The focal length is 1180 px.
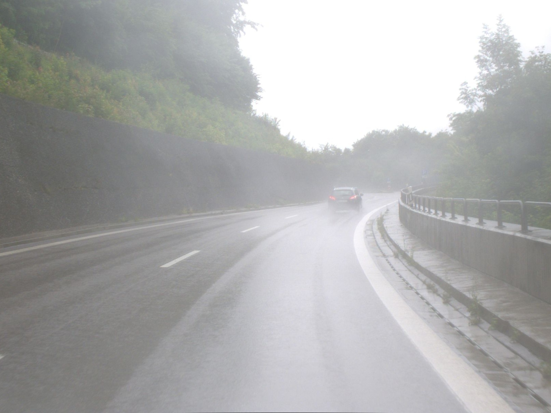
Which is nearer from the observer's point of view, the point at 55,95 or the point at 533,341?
the point at 533,341

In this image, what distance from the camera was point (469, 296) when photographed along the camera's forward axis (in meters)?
15.6

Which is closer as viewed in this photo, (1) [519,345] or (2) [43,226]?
(1) [519,345]

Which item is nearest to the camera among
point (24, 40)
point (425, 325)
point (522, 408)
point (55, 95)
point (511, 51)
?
point (522, 408)

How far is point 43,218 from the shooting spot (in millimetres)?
35109

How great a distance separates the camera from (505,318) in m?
12.5

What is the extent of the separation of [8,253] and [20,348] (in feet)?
50.4

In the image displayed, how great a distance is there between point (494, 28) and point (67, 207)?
80.2ft

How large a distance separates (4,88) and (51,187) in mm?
3389

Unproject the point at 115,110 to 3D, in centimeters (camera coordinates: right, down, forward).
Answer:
(-766, -459, 5657)

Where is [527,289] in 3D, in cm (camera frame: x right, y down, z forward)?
(321, 105, 1507)

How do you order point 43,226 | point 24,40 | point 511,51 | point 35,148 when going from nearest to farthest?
point 43,226 → point 35,148 → point 511,51 → point 24,40

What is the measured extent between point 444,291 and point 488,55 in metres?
37.3

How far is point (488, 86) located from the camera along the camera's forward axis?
175 feet

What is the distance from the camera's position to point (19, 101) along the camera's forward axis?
37.6 meters

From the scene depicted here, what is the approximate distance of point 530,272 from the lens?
15.2m

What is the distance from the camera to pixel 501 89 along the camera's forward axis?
175 ft

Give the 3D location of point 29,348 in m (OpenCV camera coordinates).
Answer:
(-2.29, 1.31, 10.99)

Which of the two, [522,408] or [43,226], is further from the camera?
[43,226]

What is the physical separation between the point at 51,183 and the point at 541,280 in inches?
993

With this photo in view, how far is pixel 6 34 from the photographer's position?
6306cm

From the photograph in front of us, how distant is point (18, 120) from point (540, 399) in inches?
1184

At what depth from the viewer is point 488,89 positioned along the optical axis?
52492mm
